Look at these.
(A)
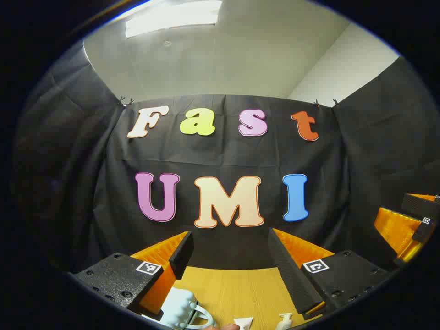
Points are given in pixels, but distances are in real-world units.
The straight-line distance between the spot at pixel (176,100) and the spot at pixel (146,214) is 83.2 cm.
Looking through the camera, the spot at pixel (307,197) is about 64.3 cm away.
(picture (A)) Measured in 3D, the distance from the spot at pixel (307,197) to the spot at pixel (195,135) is 70.7 cm.
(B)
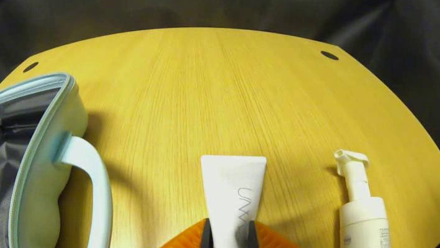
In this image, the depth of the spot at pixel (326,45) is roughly 55.8 cm.
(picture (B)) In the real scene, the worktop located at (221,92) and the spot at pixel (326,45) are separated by 52.3 cm, point to point.
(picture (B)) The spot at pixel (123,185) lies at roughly 16.0 cm from the camera.
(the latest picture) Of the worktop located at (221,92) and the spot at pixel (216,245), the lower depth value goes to the spot at pixel (216,245).
